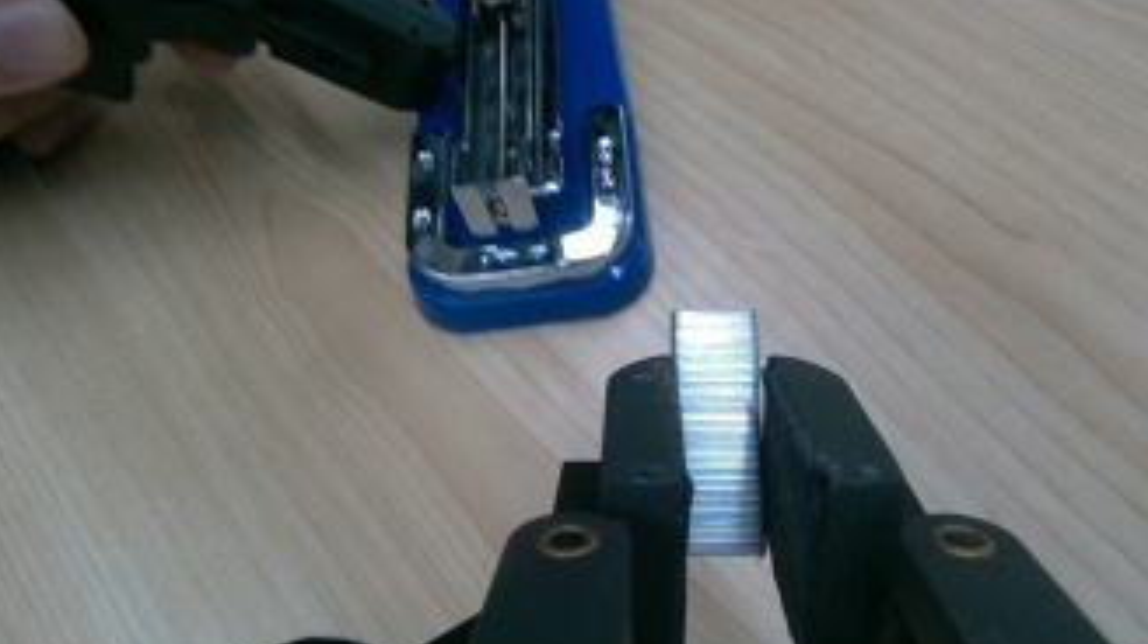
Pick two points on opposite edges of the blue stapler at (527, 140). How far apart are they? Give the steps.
Actual size ≈ 5.4 cm
Edges: (411, 153), (630, 129)
Apparent size = √((630 − 411)² + (153 − 129)²) = 220 px
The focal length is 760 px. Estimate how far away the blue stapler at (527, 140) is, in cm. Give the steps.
Depth = focal length × actual size ÷ apparent size = 760 × 5.4 ÷ 220 = 18.7 cm
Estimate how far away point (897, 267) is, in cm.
17.8
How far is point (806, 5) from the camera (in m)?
0.22
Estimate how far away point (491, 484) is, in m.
0.16
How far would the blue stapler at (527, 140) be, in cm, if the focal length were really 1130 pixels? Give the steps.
Depth = focal length × actual size ÷ apparent size = 1130 × 5.4 ÷ 220 = 27.7 cm
